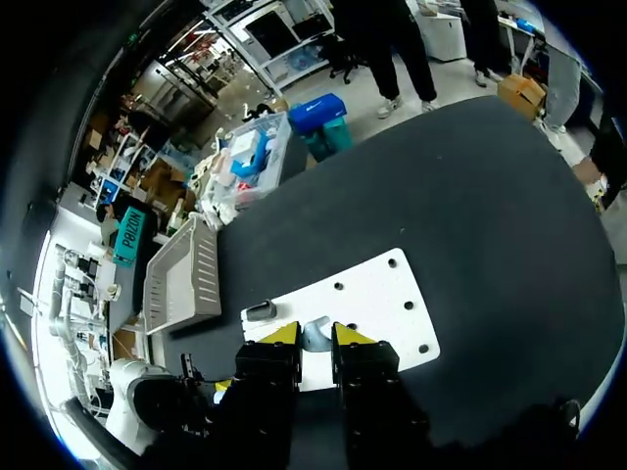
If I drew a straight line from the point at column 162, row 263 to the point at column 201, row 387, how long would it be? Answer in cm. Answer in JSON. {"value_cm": 54}
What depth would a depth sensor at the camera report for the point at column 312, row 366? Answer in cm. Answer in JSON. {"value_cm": 26}
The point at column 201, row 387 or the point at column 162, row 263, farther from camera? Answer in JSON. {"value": "point at column 162, row 263"}
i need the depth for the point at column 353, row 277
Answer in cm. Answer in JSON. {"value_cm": 28}
